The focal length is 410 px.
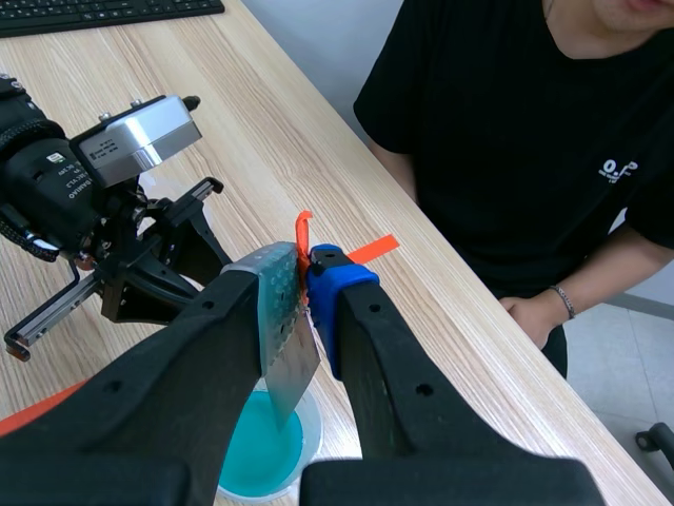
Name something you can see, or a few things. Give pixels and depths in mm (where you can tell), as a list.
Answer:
- blue liquid [246, 453]: 346 mm
- strip [288, 364]

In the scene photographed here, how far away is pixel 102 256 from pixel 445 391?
243mm

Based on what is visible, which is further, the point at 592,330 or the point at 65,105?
the point at 592,330

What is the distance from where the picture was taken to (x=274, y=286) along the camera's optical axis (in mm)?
109

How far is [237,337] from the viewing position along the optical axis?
0.09 m

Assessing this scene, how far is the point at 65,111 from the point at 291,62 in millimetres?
330

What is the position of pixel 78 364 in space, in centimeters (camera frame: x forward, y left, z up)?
(36.5, 23.8, -10.2)

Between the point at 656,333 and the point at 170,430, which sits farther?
the point at 656,333

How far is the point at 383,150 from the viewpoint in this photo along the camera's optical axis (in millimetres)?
632

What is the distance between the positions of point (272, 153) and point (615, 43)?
0.40 meters

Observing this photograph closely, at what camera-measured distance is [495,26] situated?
43.4cm

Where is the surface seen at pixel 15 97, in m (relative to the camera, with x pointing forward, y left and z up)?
(0.246, 0.199, 0.093)

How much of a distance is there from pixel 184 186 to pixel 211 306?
0.44 meters

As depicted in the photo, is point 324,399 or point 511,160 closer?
point 324,399

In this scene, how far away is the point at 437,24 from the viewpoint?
46.9cm

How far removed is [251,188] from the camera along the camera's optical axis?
0.51 meters

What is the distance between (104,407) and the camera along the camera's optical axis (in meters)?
0.06

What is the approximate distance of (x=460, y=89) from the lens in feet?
1.61
